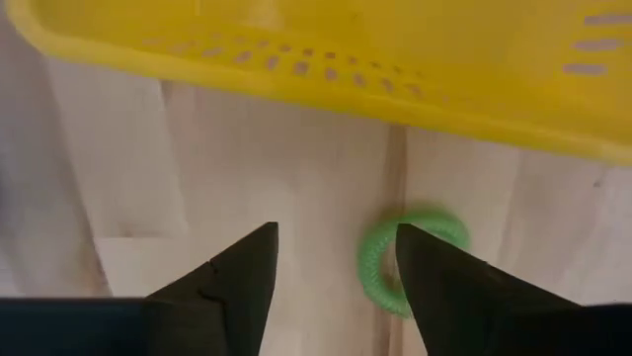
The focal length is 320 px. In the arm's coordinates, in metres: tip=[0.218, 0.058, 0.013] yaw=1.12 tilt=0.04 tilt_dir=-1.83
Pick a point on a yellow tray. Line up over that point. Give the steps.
Yellow tray: at (504, 70)
Going straight down, the gripper lands at: (342, 200)
Offset right in the picture: about 0.057 m
Offset up in the picture: about 0.053 m
Picture right, in the arm's axes = (cos(yaw), sin(yaw)) = (cos(1.12), sin(1.12)) = (0.436, 0.900)
Picture up, in the arm's axes = (-sin(yaw), cos(yaw)) = (-0.900, 0.436)
Move = offset right * picture right + offset up * picture up = 0.057 * (0.436, 0.900) + 0.053 * (-0.900, 0.436) = (-0.023, 0.074) m
New position = tip + move = (0.218, 0.058) + (-0.023, 0.074) = (0.195, 0.132) m
Distance to move = sqrt((-0.023)^2 + 0.074^2) = 0.077 m
Lined up before moving (within 0.02 m)? 0.077 >= 0.02, so no
